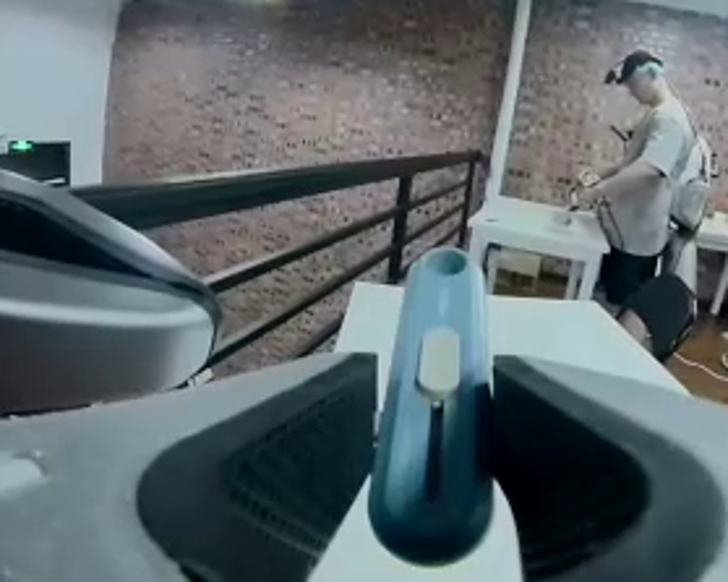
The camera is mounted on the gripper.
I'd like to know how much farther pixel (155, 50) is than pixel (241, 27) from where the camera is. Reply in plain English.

0.65 meters.

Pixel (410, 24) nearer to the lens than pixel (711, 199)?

No.

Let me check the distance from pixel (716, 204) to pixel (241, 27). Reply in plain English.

They're about 4.77 meters apart.

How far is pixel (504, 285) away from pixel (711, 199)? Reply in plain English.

I'd say 1.78 meters.

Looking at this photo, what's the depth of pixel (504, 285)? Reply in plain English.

Around 2.87 meters.

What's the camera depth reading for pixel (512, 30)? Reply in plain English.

2.44 meters from the camera.

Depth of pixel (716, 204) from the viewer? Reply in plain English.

Its depth is about 2.28 meters.

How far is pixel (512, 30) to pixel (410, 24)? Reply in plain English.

roughly 0.88 meters

